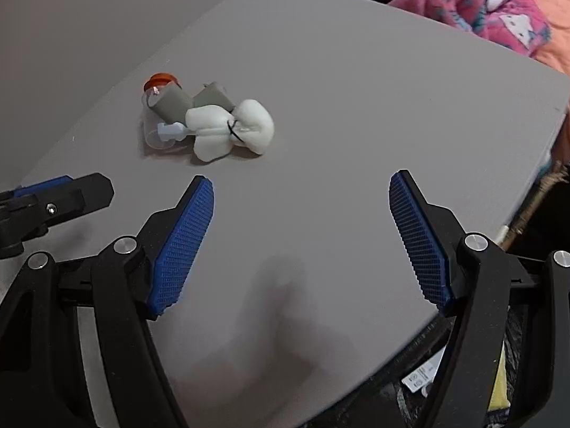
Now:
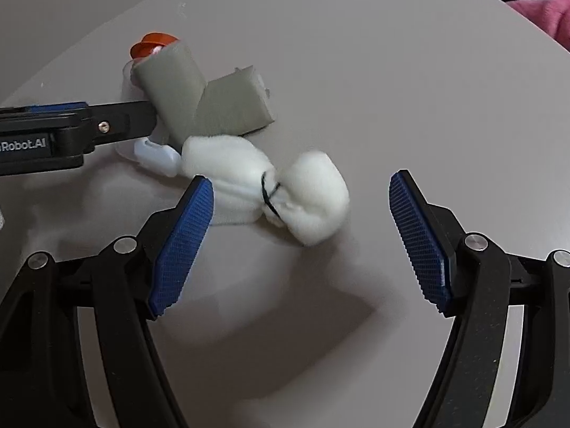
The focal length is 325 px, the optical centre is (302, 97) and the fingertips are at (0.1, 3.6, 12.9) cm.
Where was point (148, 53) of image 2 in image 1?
[154, 85]
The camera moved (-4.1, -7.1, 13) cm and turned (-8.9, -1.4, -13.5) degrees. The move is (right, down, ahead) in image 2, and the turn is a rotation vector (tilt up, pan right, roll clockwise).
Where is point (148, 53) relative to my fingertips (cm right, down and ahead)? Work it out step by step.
Match in image 1: (154, 85)
Lens distortion: significant, but it mostly cancels in the depth
With the camera's turn undone = (154, 85) rotated by (8.9, 1.4, 13.5) degrees = (173, 0)
Parallax in y = 0 - 53 = -53 px
Pixels from centre = 0 - 97 = -97 px
Depth = (focal length * move down - pixels from centre * move ahead) / parallax = (325 * (-7.1) - (-97) * 13) / (-53) = (-2307.5 - (-1261)) / (-53) = -1046.5 / (-53) = 19.7 cm
Right of the camera: about -10.2 cm
Down from the camera: about -3.0 cm
Offset = (right, down, depth) - fingertips = (-10.2, -3.0, 19.7) - (0.1, 3.6, 12.9) = (-10.3, -6.6, 6.8) cm
Between the fingers? no
